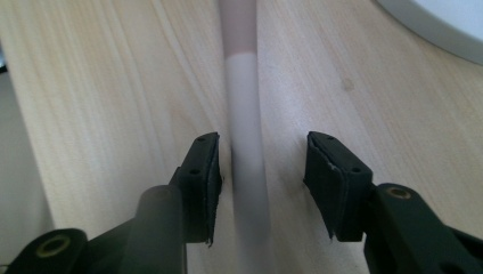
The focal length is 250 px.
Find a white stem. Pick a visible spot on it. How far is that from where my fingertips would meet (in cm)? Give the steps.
Where the fingertips would meet: at (260, 151), depth ≈ 11.2 cm
White stem: at (245, 114), depth ≈ 11.5 cm
Forward = object depth - fingertip depth = 11.5 - 11.2 = 0.3 cm
Right of the fingertips ≈ -0.7 cm
Down from the fingertips ≈ -1.7 cm
Straight-line distance = √(forward² + right² + down²) = √(0.3² + (-0.7)² + (-1.7)²) = 1.9 cm
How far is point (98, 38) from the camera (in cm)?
12.8
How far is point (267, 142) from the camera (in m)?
0.11
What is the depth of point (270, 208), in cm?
11.0
